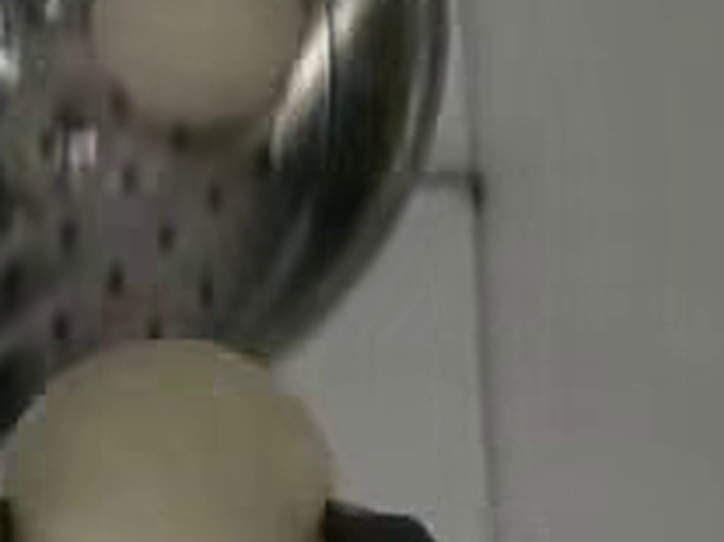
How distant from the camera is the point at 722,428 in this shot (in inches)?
19.90

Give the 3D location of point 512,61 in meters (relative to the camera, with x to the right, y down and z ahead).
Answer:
(0.077, -0.114, 0.654)

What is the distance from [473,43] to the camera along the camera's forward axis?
689 millimetres

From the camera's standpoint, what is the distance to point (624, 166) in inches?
22.58

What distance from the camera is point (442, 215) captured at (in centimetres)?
66.2

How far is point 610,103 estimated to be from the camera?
1.914 feet

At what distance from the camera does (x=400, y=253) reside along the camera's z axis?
25.34 inches

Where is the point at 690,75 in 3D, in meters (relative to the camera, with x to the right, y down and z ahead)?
(0.138, -0.086, 0.540)

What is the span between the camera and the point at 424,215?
657mm

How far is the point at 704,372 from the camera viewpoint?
520mm

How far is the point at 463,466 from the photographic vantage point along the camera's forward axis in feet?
2.09
